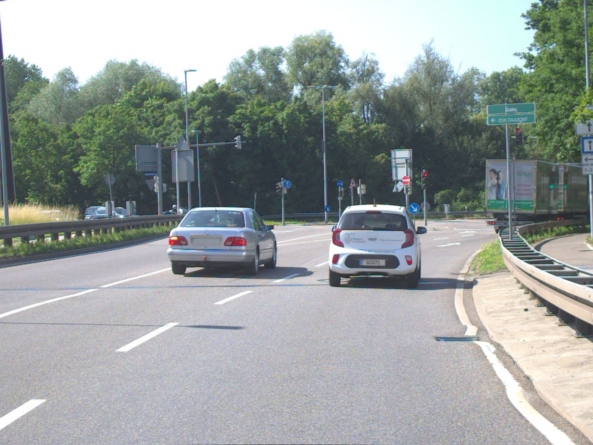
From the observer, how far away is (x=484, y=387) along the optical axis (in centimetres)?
1051

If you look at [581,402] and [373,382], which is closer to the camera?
[581,402]

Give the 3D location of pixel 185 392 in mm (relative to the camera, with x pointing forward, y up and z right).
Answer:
(10010, -1333, -877)

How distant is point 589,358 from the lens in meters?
11.4

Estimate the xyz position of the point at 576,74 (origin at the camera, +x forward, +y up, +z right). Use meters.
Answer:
(45.95, 5.30, 10.08)

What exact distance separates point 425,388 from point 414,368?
1.23m

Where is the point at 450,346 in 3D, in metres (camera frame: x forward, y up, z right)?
(13.43, -1.30, 1.63)

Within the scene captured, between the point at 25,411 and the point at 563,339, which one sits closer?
the point at 25,411

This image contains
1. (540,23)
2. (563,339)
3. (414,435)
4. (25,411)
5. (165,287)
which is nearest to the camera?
(414,435)

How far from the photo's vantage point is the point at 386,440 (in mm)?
8126

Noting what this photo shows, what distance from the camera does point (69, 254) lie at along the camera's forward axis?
32.5 meters

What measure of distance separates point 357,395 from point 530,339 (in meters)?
3.95

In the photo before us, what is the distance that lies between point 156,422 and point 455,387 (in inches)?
117

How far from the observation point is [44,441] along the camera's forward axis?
7.97 metres

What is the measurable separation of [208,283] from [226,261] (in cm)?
179

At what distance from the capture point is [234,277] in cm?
2479

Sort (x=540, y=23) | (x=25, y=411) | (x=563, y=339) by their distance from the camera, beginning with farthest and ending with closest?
(x=540, y=23) > (x=563, y=339) > (x=25, y=411)

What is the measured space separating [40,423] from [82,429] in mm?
394

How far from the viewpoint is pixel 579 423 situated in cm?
855

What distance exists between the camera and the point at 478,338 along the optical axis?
14374 millimetres

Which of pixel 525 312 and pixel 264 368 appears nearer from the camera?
pixel 264 368

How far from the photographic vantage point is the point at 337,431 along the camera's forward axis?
843 centimetres

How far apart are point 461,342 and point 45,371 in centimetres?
499
